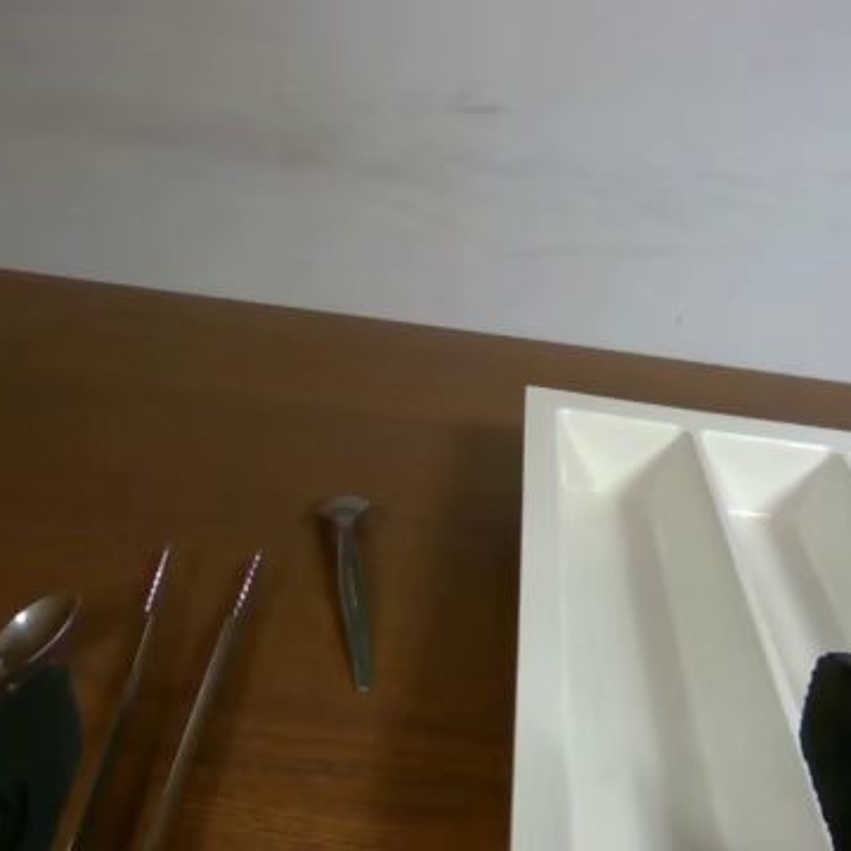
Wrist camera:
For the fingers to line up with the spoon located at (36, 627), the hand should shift 16.5 centimetres left.
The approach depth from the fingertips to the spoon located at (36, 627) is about 16.9 centimetres.
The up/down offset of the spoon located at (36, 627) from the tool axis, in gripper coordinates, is 13.5 centimetres down.
